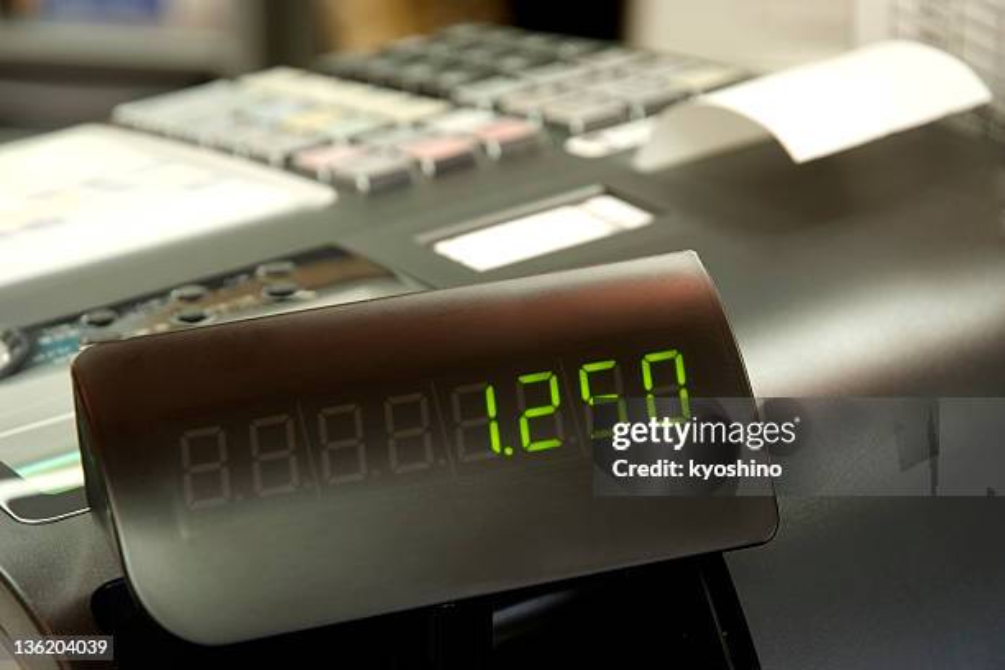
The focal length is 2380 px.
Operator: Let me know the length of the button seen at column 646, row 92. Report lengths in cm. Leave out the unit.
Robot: 2.7
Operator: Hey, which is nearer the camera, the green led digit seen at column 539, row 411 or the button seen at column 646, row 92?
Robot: green led digit
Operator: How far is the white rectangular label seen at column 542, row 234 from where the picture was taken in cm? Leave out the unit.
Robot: 56.0
